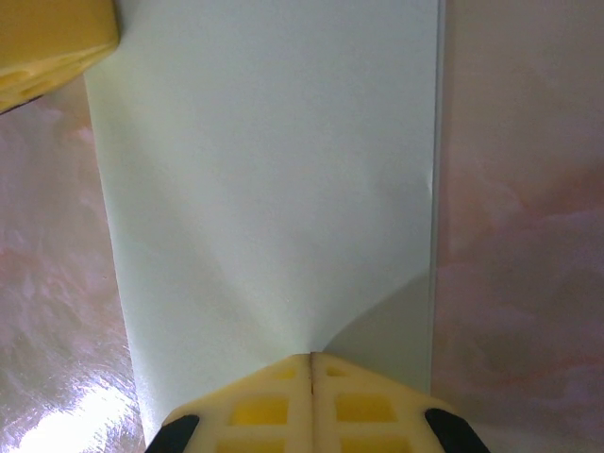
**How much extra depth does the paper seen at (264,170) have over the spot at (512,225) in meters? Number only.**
0.022

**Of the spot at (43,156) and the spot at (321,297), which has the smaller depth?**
spot at (321,297)

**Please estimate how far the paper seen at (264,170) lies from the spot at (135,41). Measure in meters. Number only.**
0.050

